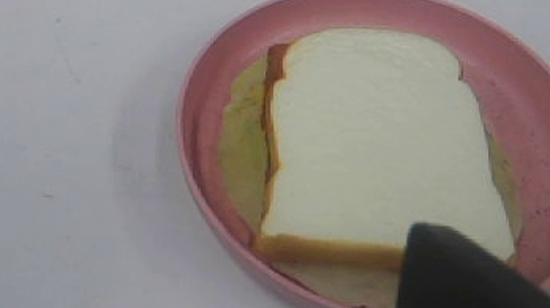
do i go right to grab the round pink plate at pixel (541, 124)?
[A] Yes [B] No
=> [A]
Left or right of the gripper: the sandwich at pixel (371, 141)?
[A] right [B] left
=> [A]
